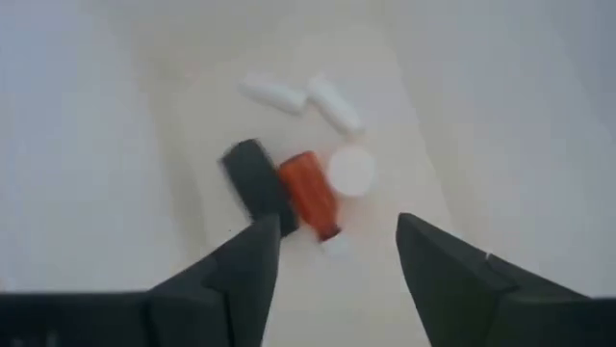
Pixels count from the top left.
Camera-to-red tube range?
0.290 meters.
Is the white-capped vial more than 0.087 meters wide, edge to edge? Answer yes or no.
No.
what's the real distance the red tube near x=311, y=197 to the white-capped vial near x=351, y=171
0.046 meters.
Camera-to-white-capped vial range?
0.273 meters.
